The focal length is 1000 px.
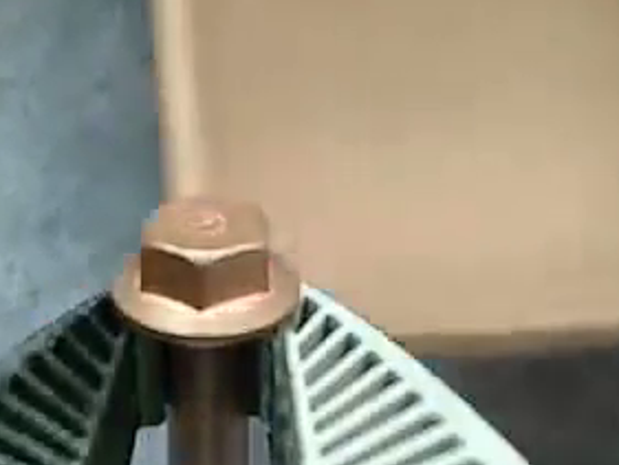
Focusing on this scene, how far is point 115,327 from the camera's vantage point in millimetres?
115

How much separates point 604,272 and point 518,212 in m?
0.027

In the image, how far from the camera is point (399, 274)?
0.877 ft

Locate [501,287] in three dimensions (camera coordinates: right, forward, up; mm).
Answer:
(50, 271, -14)

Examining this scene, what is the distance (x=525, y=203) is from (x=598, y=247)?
0.022 m

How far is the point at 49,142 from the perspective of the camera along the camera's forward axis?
0.878ft

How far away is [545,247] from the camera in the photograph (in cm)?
27.6

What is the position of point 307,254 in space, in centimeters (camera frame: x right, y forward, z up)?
(-0.1, 26.3, -0.6)

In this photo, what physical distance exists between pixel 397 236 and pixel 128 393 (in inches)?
6.49

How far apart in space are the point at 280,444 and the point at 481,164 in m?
0.188

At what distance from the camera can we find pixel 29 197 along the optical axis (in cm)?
26.2

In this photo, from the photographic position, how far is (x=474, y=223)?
0.275 meters

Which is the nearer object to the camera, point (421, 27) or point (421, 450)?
point (421, 450)

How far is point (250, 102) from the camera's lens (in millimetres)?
269

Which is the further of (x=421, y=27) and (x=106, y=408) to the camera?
(x=421, y=27)

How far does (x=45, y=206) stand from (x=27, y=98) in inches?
1.26

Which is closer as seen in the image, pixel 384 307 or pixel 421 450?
pixel 421 450

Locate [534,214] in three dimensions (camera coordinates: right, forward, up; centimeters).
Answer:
(6.0, 27.8, 0.5)

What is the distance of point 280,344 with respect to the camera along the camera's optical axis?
11.1cm

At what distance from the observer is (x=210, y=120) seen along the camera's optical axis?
0.873 ft

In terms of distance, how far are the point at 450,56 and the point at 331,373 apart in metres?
0.194
